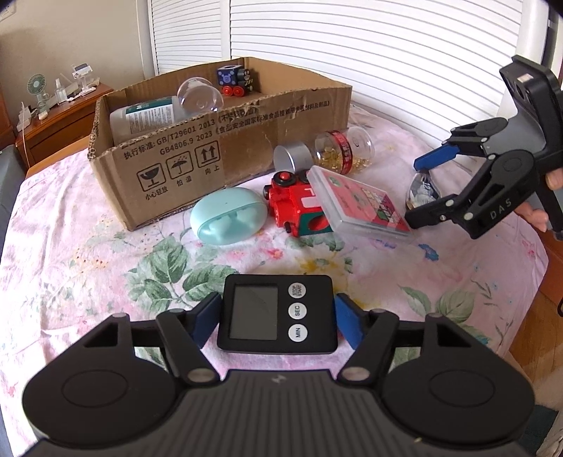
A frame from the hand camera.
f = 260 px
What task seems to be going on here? Sorting small items on a table
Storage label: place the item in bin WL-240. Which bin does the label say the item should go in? The item should go in bin WL-240.
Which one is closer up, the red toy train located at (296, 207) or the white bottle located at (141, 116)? The red toy train.
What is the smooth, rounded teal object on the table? A plastic egg
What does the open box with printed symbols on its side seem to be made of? Brown cardboard
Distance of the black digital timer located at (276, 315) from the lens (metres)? 0.145 m.
